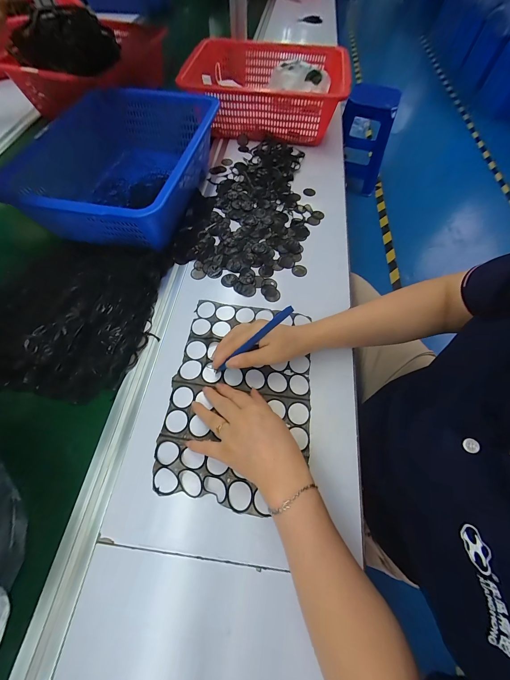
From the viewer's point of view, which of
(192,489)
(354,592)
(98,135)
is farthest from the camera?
(98,135)

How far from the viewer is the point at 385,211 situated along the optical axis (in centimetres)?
168.9

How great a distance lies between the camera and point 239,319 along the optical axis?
438 mm

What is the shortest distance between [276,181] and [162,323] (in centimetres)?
41.9

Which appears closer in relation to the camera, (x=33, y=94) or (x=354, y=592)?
(x=354, y=592)

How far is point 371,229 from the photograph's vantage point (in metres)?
1.635

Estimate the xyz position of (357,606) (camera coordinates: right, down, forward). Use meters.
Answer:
(0.089, 0.230, 0.228)

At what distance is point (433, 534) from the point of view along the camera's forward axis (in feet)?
0.721

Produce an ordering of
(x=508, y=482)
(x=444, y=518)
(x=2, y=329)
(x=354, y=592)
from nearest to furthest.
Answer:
(x=508, y=482), (x=444, y=518), (x=354, y=592), (x=2, y=329)

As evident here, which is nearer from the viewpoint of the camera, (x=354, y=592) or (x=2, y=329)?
(x=354, y=592)

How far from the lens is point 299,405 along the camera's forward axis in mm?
373

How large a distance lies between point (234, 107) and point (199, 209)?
278 millimetres

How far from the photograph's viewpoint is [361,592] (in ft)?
0.775

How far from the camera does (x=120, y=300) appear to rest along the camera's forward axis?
443 mm

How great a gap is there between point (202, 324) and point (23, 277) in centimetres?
34.6

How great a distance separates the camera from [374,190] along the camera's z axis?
68.92 inches

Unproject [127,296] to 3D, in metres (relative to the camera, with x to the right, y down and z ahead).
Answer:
(-0.217, -0.074, 0.448)

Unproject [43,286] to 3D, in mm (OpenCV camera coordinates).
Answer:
(-368, -93, 457)

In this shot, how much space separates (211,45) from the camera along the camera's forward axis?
67.5cm

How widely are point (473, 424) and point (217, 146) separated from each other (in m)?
0.815

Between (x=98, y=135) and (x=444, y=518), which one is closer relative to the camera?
(x=444, y=518)

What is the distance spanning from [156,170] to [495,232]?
1.930m

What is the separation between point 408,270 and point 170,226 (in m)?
1.470
